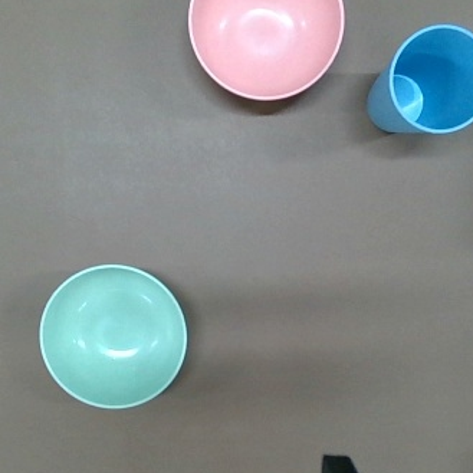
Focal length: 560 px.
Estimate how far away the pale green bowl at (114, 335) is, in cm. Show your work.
Actual size ≈ 13.9 cm
Edge pixels: (39, 337), (187, 337)
Size in the image = 187 - 39 = 148 px
Depth = focal length · actual size / size in the image = 560 · 13.9 / 148 = 52.6 cm
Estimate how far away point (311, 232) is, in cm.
54.8
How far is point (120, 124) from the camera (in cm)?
53.7
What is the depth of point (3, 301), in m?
0.557
